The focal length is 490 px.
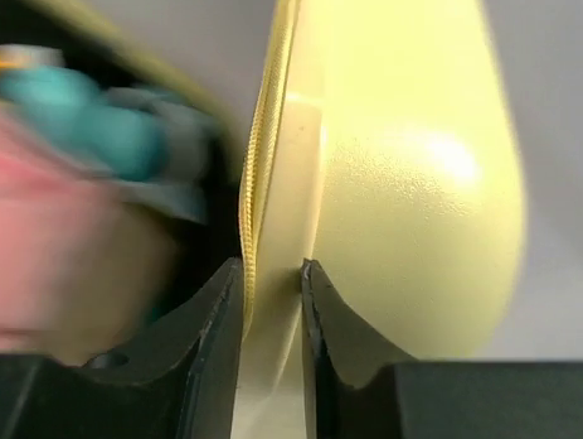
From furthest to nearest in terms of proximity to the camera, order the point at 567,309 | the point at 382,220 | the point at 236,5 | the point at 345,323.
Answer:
the point at 567,309
the point at 236,5
the point at 382,220
the point at 345,323

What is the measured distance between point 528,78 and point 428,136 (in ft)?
1.242

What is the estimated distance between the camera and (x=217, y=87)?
0.663m

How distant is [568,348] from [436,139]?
54.1cm

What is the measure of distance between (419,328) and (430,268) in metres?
0.029

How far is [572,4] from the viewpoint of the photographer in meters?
0.468

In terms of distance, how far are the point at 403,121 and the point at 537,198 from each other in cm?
49.0

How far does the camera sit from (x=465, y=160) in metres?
0.229

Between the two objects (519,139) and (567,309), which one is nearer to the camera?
(519,139)

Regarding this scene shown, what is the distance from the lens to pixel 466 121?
0.231 meters

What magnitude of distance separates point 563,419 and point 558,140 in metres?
0.621

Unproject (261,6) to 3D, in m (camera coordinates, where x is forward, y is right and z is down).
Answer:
(0.562, -0.035, -0.244)

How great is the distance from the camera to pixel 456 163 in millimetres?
227

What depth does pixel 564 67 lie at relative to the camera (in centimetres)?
50.9

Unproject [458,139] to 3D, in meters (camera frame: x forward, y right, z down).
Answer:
(0.229, 0.078, -0.037)

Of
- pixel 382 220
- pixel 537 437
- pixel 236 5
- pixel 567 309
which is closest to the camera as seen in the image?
pixel 537 437

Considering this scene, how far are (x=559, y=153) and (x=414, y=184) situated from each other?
447 millimetres

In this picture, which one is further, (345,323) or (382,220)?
(382,220)

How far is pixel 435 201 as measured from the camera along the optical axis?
224mm

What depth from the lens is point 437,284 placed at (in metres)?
0.227

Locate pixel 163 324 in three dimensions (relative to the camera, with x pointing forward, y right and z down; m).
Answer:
(0.093, -0.024, 0.020)

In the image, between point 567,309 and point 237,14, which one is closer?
point 237,14

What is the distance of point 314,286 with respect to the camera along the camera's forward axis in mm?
117
